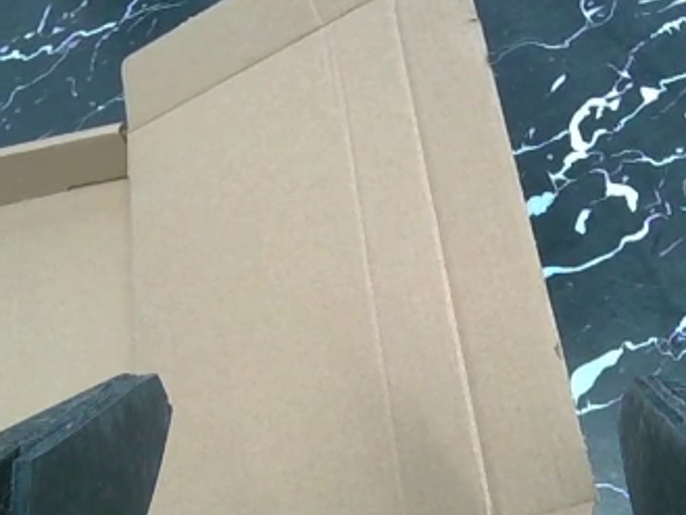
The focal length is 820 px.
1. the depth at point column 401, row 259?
Maybe 26.2 cm.
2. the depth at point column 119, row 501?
Maybe 13.3 cm.
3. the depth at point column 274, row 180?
Maybe 30.4 cm.
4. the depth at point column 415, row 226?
Maybe 26.2 cm.
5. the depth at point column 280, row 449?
Maybe 26.1 cm.
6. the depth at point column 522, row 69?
Maybe 36.4 cm.
